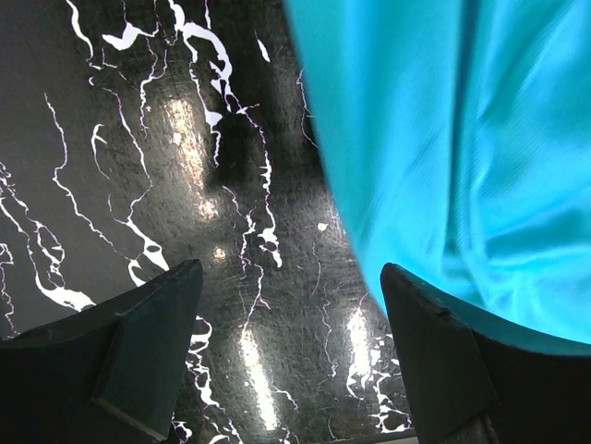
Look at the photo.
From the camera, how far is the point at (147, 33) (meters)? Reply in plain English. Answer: The distance between the lens and the point at (147, 33) is 0.158 metres.
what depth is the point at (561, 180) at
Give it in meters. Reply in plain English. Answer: The point at (561, 180) has a depth from the camera of 0.191 metres.
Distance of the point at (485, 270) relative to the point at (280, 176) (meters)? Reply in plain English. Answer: A string stretched from the point at (280, 176) to the point at (485, 270) would measure 0.135 metres.
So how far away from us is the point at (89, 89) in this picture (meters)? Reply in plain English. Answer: Seen from the camera, the point at (89, 89) lies at a depth of 0.166 metres.
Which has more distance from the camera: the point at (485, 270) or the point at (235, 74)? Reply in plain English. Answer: Of the point at (235, 74) and the point at (485, 270), the one sitting further away is the point at (485, 270).
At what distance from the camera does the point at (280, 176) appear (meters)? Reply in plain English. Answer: The point at (280, 176) has a depth from the camera of 0.191 metres.
